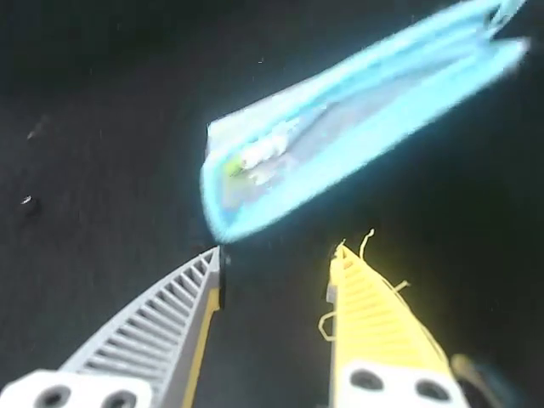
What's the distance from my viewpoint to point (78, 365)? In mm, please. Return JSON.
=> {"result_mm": 81}
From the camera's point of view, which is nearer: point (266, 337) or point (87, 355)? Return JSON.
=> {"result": "point (87, 355)"}
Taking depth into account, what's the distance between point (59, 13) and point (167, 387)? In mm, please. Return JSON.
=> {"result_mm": 483}
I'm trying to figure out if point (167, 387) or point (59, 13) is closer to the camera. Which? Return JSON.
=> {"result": "point (167, 387)"}
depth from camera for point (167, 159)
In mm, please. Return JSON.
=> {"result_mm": 351}
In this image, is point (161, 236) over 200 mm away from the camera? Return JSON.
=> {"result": true}
